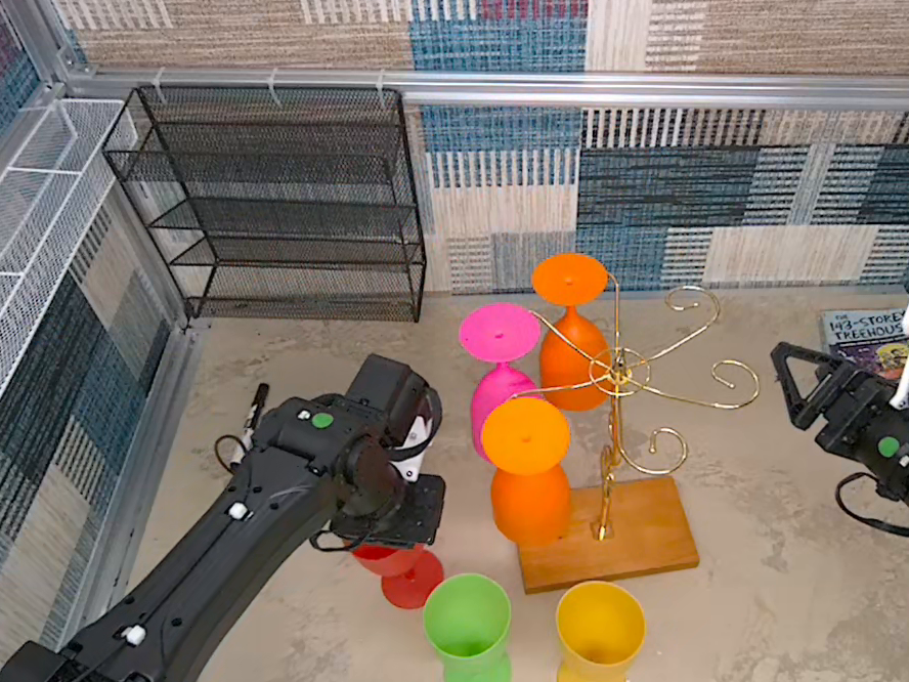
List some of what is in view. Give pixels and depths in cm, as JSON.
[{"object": "yellow plastic wine glass", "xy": [601, 625], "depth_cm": 79.2}, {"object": "green plastic wine glass", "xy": [468, 616], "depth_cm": 79.3}, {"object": "black wire shelf", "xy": [265, 204], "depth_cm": 112.5}]
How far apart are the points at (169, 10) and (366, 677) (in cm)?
79.5
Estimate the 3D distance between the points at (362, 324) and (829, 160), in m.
0.730
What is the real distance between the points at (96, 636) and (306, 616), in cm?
49.4
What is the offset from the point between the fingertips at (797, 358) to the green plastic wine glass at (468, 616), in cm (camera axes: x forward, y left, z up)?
10.6, 29.9, -26.1
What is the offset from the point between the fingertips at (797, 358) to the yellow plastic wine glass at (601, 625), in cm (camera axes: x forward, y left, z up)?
10.5, 16.3, -27.0
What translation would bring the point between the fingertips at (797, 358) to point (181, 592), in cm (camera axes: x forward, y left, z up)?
-22.4, 44.6, -14.3
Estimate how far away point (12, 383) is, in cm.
70.2
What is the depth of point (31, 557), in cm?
89.1
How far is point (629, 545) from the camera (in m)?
0.952
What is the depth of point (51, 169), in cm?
89.9
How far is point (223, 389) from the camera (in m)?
1.133
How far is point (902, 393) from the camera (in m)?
0.589
